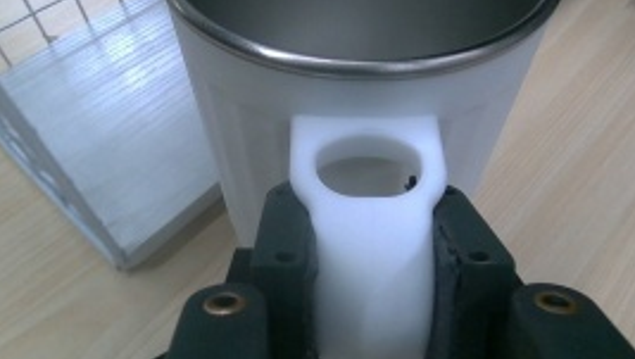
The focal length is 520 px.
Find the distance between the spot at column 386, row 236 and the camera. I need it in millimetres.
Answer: It's 84mm away.
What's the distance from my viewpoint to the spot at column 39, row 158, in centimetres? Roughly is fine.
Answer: Depth: 16cm.
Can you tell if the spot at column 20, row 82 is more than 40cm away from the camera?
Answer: No.
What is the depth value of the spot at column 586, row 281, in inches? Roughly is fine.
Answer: It's about 8in away.
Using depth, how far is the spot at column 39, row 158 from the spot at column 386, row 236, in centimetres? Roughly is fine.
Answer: About 12cm.
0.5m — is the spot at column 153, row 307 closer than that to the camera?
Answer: Yes.
